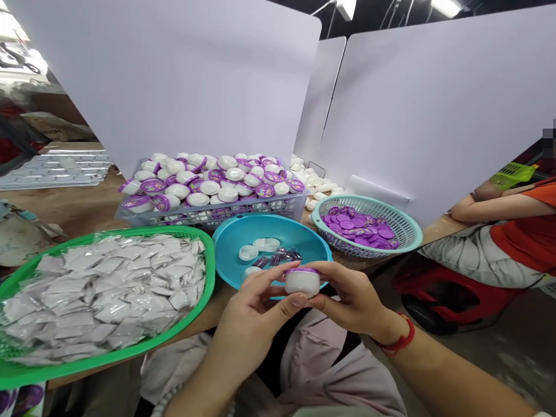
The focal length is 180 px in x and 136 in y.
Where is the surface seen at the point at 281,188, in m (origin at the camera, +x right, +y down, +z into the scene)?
(0.010, -0.064, 0.448)

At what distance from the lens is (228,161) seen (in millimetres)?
437

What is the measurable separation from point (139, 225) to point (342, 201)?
64.8cm

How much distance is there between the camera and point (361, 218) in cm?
59.6

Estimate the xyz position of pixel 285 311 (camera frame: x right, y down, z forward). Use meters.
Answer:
(0.009, 0.138, 0.182)

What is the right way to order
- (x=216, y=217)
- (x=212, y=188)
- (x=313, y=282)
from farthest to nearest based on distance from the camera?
(x=216, y=217)
(x=212, y=188)
(x=313, y=282)

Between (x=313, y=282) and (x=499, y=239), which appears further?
(x=499, y=239)

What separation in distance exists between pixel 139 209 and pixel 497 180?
5.465 ft

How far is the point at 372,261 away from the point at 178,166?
0.570 m

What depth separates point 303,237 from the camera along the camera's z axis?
46.2 cm

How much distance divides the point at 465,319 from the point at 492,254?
1.969 feet

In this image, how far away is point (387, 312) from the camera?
20.6cm

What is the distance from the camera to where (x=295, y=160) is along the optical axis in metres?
0.883

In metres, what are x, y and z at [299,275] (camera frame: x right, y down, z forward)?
(0.025, 0.102, 0.205)

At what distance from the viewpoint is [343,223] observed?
58.4cm

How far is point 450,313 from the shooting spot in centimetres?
90.2

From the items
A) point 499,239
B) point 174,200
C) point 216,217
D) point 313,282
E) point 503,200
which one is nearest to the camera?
point 313,282

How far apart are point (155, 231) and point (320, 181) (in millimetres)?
606

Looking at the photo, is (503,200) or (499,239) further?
(499,239)

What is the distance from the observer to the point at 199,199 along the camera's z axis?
0.408 meters

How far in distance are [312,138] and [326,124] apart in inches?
3.38

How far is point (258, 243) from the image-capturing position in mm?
459

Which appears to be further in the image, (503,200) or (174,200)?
(503,200)
